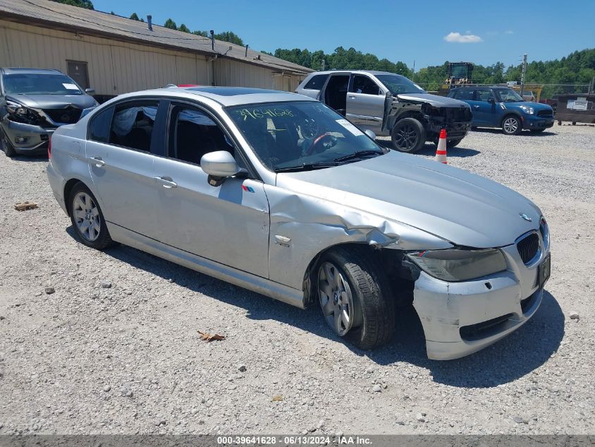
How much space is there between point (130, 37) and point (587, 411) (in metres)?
19.7

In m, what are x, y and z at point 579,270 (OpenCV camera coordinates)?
(2.72, 0.46, 4.72)

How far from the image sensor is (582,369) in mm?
3159

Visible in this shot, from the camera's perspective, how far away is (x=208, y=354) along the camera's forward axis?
3.38m

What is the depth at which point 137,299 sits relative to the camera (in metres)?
4.19

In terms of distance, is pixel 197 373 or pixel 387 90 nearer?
pixel 197 373

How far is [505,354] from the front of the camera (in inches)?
132

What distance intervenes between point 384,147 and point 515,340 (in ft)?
7.02

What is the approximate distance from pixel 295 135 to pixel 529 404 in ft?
8.42

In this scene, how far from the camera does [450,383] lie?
3062 millimetres

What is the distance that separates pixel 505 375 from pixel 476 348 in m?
0.31

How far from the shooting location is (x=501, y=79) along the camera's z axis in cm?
7042

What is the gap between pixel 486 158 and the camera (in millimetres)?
11692

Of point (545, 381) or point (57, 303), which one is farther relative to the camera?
point (57, 303)

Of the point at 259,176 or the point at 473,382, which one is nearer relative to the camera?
the point at 473,382

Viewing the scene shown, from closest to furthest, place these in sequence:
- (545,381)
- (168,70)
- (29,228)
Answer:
(545,381) → (29,228) → (168,70)

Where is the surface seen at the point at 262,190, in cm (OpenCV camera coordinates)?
(-25, -24, 355)

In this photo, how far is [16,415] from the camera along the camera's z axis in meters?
2.79

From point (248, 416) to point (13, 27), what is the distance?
16.0m

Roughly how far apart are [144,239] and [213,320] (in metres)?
1.18

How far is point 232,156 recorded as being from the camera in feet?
12.1

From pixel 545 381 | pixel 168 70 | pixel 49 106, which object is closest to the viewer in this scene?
pixel 545 381

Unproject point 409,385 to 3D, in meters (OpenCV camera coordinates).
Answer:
(0.70, 1.01, 3.04)
